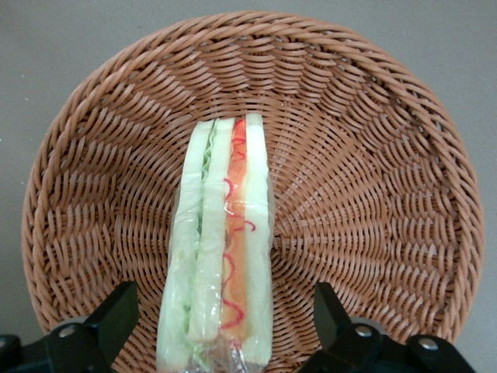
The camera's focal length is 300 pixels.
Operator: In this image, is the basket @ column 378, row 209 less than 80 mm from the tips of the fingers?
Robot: No
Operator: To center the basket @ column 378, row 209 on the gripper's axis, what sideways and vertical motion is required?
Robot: 110 mm to the right / 27 mm up
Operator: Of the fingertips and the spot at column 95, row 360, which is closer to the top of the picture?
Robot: The fingertips
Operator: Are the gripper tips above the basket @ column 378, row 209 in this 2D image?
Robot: No
